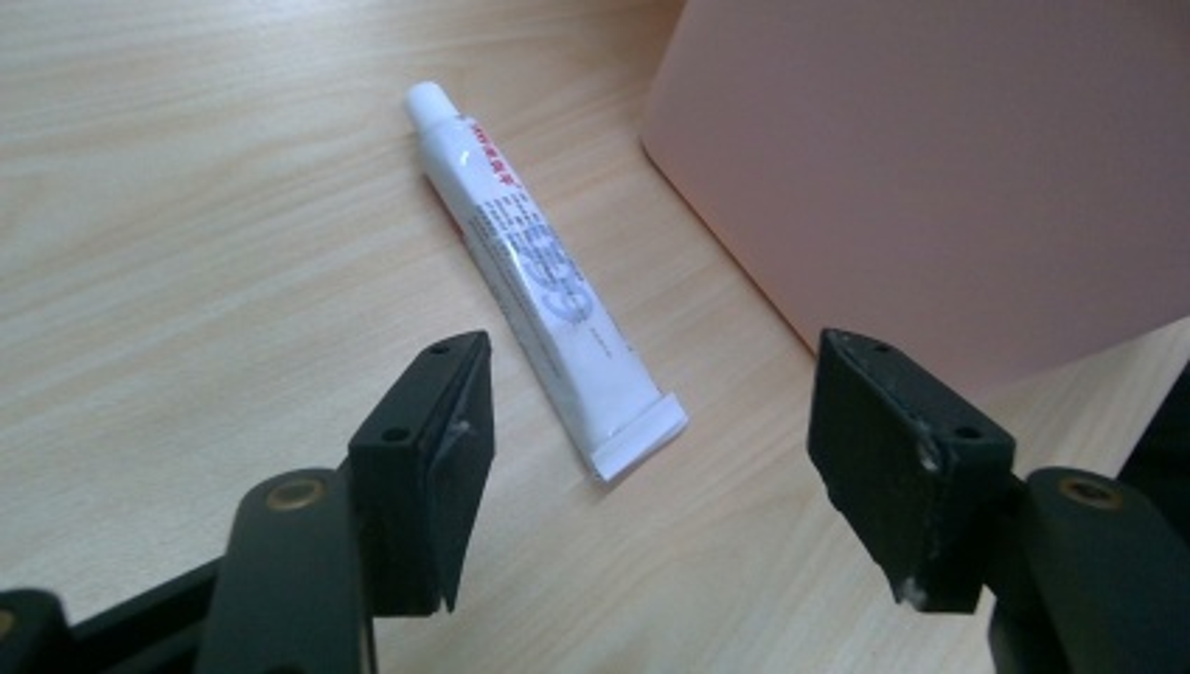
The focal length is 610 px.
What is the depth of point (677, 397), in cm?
18.3
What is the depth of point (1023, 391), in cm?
23.6
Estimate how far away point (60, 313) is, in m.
0.143
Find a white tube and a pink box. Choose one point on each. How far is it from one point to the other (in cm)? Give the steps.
White tube: pixel (621, 419), depth: about 16.3 cm
Pink box: pixel (924, 153), depth: about 14.2 cm
Offset in the image plane: about 9.6 cm
Depth offset = 16.3 - 14.2 = 2.1 cm
Total distance = sqrt(offset in the image plane^2 + depth offset^2) = sqrt(9.6^2 + 2.1^2) = 9.8 cm
